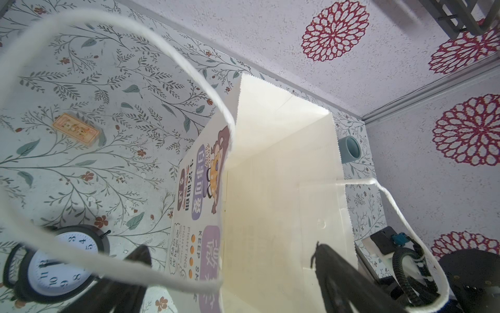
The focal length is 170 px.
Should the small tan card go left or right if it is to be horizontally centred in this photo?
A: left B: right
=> B
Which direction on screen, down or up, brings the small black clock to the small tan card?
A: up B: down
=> A
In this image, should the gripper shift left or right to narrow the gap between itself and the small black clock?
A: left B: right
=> A
